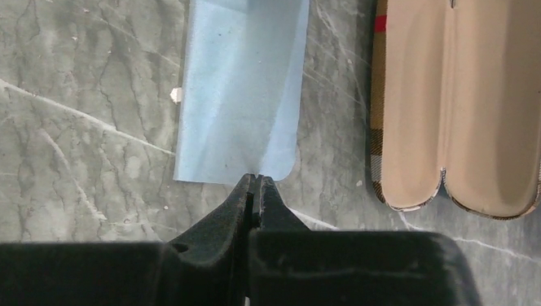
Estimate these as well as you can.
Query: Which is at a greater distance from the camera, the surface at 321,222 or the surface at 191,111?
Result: the surface at 321,222
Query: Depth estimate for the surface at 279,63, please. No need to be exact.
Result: Approximately 0.19 meters.
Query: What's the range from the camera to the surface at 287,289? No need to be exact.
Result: The camera is 0.03 meters from the surface at 287,289.
